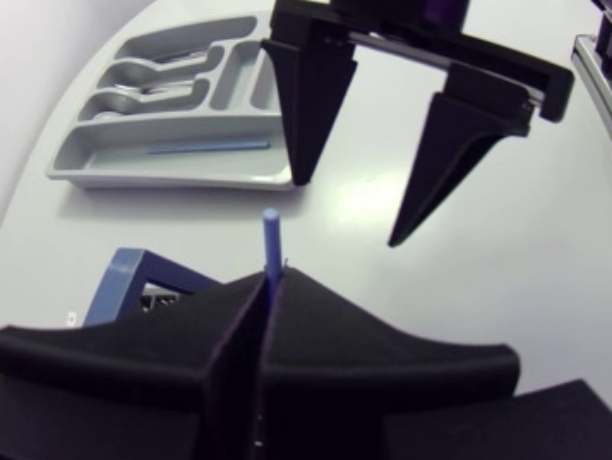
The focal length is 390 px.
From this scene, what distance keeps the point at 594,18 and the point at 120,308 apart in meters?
0.628

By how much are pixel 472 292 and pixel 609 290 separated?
0.131 metres

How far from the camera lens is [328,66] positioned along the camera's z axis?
0.191 metres

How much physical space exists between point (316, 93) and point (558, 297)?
25.6 cm

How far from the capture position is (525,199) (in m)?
0.317

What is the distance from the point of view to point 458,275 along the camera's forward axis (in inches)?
12.14

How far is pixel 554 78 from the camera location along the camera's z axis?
110 millimetres

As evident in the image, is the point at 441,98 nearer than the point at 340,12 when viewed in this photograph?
Yes

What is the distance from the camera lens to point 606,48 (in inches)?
11.41

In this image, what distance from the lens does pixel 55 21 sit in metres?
0.623

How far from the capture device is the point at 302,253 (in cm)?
35.8

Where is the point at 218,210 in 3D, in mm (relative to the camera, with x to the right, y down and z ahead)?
(-93, -20, 405)

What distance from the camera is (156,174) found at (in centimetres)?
38.6

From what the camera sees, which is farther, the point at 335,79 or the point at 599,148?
the point at 599,148

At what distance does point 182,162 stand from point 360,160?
0.714 feet

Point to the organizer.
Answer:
(167, 170)

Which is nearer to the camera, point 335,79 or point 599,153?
point 335,79

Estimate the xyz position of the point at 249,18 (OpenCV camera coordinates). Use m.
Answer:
(-0.079, -0.297, 0.486)

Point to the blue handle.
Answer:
(270,237)
